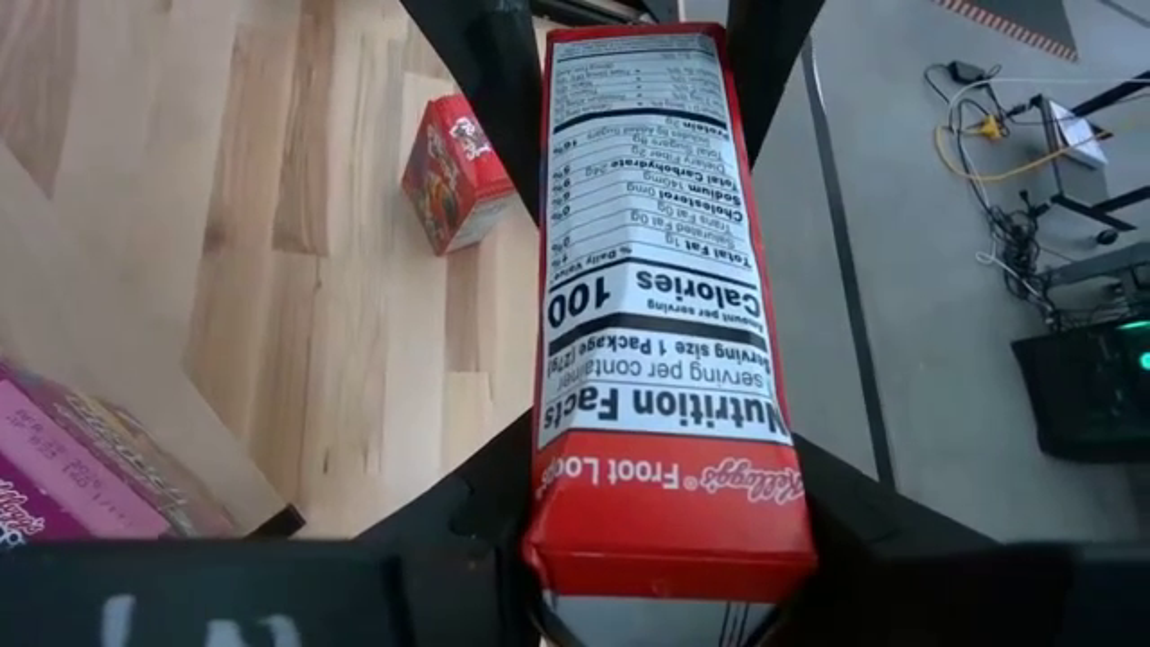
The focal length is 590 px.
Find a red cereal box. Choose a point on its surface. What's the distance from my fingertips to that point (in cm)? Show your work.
Where the fingertips would meet: at (639, 427), depth: about 10.9 cm
Red cereal box: at (669, 513), depth: about 6.4 cm
Ahead = object depth - fingertip depth = 6.4 - 10.9 = -4.5 cm
Right of the fingertips: about -0.1 cm
Down from the fingertips: about 0.2 cm
Total distance = sqrt(ahead^2 + right^2 + down^2) = sqrt((-4.5)^2 + (-0.1)^2 + 0.2^2) = 4.5 cm
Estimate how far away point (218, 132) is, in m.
0.434
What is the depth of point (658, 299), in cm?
7.8
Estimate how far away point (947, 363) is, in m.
2.065
